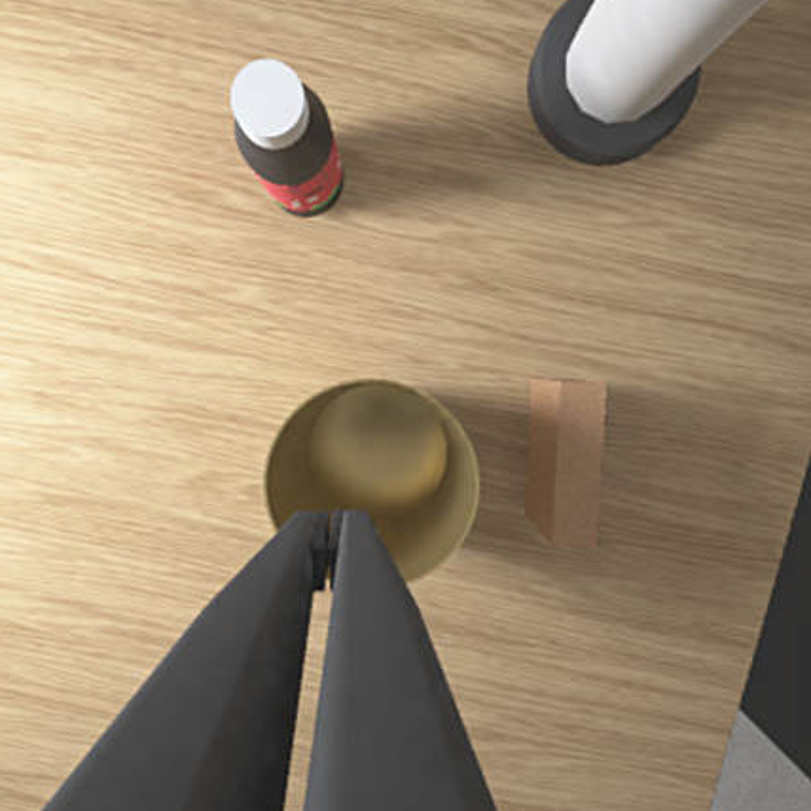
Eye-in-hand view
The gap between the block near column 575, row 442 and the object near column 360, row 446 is 46 millimeters.
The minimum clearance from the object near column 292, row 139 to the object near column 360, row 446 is 98 millimeters.
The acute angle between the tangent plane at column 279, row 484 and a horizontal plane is 87 deg.
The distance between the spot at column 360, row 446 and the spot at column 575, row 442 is 125 millimeters.
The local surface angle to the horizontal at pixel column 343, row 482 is 0 deg.
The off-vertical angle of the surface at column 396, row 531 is 3 deg.
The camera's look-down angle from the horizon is 86 deg.
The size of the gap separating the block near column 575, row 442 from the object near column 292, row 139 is 156 millimeters.
